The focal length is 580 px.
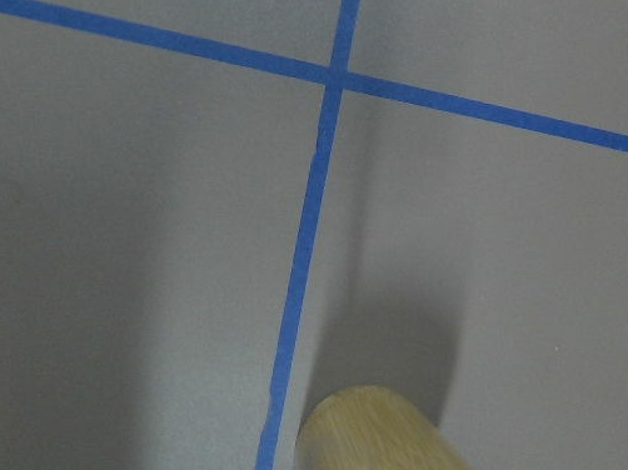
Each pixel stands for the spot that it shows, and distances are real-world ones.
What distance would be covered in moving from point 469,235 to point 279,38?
158 millimetres

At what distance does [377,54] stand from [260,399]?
0.21 meters

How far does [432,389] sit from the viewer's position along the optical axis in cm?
34.5

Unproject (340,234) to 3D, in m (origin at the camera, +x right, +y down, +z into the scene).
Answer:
(0.016, 0.000, 0.334)

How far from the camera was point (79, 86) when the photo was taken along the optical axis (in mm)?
315

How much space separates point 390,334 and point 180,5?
0.22 meters

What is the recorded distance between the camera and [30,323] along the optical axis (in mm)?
319

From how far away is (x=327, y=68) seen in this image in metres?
0.33

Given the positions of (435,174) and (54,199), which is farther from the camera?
(435,174)

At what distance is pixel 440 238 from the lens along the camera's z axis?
0.34 meters

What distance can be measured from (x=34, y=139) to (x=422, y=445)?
9.89 inches

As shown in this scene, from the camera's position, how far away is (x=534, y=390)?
1.154 ft

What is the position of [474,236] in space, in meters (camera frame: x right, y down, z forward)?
(0.096, 0.001, 0.342)

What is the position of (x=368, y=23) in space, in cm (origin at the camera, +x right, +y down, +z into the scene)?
(3.1, -12.1, 32.8)

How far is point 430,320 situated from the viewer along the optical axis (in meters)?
0.34

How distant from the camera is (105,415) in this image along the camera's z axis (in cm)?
32.6

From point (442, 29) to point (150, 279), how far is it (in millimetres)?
219

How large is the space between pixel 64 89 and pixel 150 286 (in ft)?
0.38

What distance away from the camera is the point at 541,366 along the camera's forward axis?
0.35m

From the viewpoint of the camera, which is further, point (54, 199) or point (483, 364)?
point (483, 364)
